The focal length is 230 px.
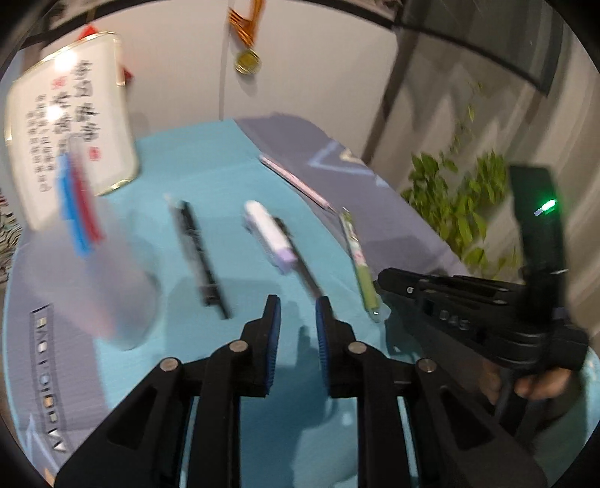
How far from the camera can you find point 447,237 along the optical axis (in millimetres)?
518

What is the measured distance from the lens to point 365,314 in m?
0.186

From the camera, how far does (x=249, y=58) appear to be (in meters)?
0.413

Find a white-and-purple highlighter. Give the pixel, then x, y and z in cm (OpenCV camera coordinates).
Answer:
[268,234], at (-2.8, -0.9, 19.7)

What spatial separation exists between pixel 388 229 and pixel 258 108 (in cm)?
51.3

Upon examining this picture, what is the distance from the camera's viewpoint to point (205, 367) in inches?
2.74

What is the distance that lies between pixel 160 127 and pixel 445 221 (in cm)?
79.8

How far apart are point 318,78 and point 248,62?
0.217 m

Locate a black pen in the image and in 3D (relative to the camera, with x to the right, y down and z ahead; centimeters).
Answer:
(197, 255), at (-9.1, 0.9, 18.8)

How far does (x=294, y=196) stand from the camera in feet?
0.888

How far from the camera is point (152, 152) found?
0.949 feet

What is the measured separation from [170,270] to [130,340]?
74 mm

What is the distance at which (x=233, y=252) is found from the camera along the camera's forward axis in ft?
0.672

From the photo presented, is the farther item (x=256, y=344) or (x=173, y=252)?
(x=173, y=252)

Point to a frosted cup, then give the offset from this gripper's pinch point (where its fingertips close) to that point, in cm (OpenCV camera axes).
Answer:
(112, 285), offset (-10.2, -1.3, -3.8)

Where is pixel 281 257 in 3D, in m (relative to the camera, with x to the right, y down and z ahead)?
(-0.016, 0.010, 0.186)

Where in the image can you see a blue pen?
(73, 210)

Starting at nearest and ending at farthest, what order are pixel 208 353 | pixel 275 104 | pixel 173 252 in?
pixel 208 353 < pixel 173 252 < pixel 275 104

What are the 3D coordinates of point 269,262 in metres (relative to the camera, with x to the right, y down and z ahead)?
(-0.029, 0.016, 0.206)

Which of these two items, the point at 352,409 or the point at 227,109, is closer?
the point at 352,409

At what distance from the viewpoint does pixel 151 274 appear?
0.564 ft
